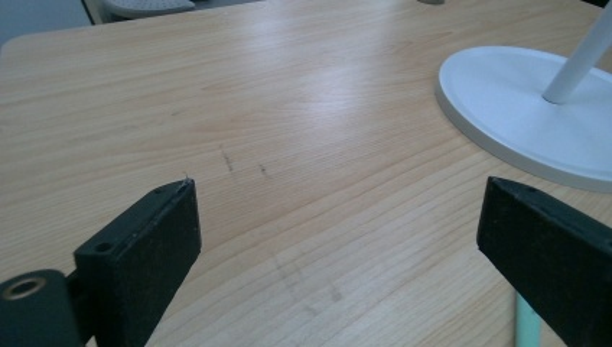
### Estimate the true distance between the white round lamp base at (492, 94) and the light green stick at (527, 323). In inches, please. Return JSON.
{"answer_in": 8.2}

